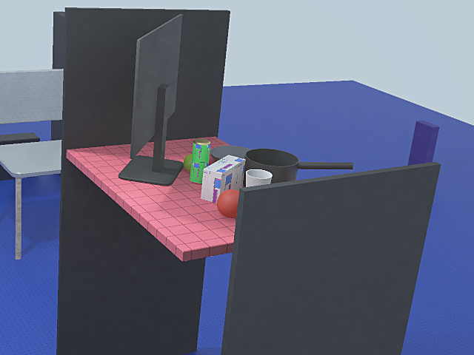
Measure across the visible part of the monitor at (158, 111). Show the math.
Physical size ≈ 51.5 cm
Edge pixels: (149, 183), (172, 19)
Size in the image = √((172 - 149)² + (183 - 19)²) = 166 px
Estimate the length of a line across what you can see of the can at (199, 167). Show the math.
Physical size ≈ 14.1 cm
Edge pixels: (198, 184), (202, 139)
Size in the image = √((202 - 198)² + (184 - 139)²) = 45 px
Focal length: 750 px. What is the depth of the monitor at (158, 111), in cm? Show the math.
Distance = focal length × physical size / size in the image = 750 × 51.5 / 166 = 232.7 cm
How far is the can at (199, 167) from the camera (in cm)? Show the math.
Distance = focal length × physical size / size in the image = 750 × 14.1 / 45 = 235.0 cm
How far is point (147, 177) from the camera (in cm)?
230.8
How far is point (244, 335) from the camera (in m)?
1.75
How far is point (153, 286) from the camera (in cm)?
289.4
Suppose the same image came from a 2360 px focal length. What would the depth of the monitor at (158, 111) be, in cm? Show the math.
Distance = focal length × physical size / size in the image = 2360 × 51.5 / 166 = 732.2 cm
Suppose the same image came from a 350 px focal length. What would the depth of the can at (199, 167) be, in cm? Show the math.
Distance = focal length × physical size / size in the image = 350 × 14.1 / 45 = 109.7 cm
